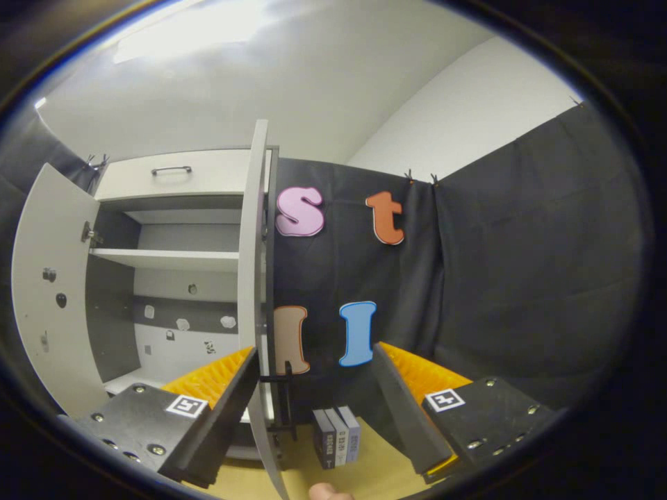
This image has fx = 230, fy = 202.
From the viewpoint of this photo, pixel (374, 398) is 72.6cm away.
Seen from the camera, pixel (151, 289) lies at a depth of 55.4cm.
In this photo, of pixel (475, 330) and pixel (229, 99), the one closer to the camera is pixel (475, 330).
Pixel (327, 248) has a depth from the camera of 81.6cm.
